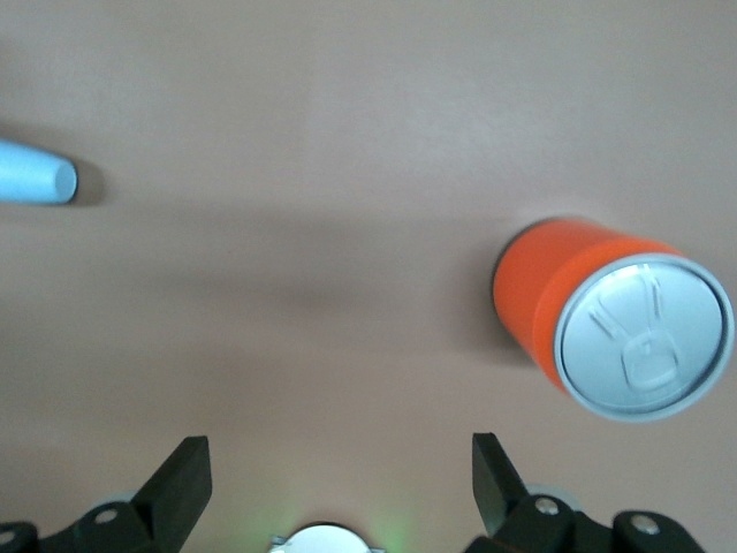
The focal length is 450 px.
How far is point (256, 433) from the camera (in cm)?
67.6
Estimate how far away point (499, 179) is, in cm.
57.3
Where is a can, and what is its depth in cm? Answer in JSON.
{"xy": [609, 324], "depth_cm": 41.0}
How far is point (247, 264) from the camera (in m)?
0.610
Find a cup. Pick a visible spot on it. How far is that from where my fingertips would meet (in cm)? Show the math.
Where the fingertips would meet: pixel (342, 440), depth ~ 16.4 cm
Cup: pixel (35, 179), depth ~ 53.3 cm
Ahead = object depth - fingertip depth = 53.3 - 16.4 = 36.9 cm
Right of the fingertips ~ -39.5 cm
Down from the fingertips ~ -17.9 cm
Distance = sqrt(ahead**2 + right**2 + down**2) = sqrt(36.9**2 + (-39.5)**2 + (-17.9)**2) = 56.9 cm
